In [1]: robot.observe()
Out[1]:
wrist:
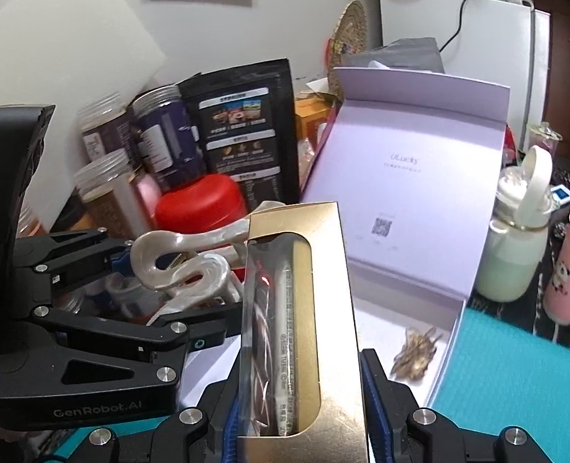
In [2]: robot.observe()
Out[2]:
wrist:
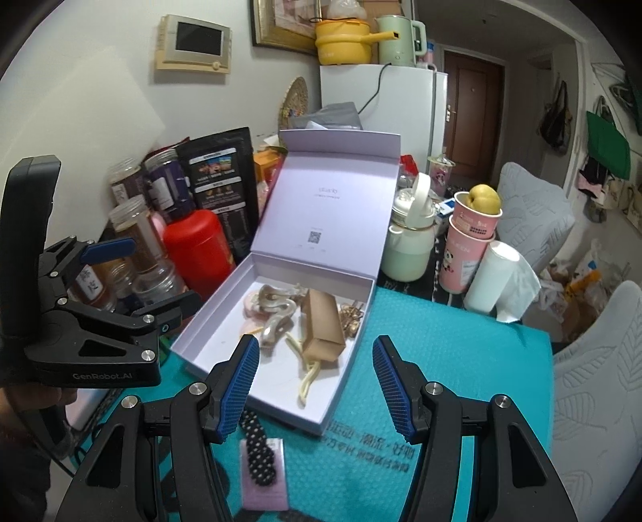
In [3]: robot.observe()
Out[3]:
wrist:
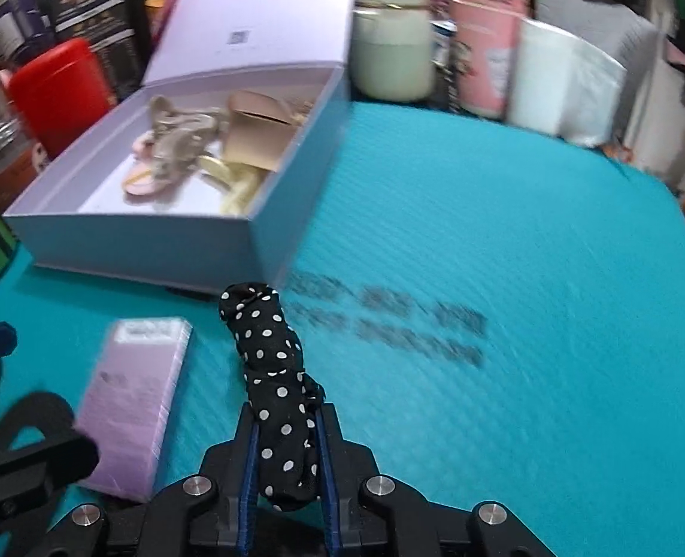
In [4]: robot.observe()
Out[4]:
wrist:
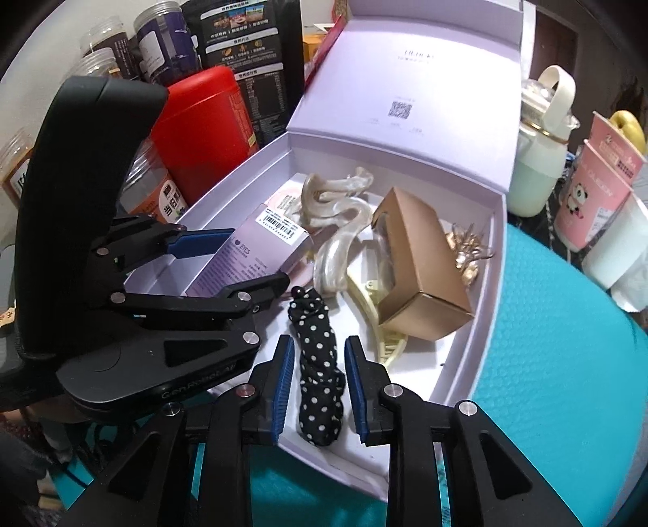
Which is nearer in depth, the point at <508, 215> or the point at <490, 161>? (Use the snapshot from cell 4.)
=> the point at <490, 161>
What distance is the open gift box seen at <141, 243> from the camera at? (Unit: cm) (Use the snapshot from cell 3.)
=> 18.2 cm
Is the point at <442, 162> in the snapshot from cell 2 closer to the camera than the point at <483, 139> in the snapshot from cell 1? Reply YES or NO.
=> NO
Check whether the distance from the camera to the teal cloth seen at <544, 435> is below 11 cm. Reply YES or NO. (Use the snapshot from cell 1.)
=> NO
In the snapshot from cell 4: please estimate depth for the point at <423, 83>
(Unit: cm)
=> 17.1 cm
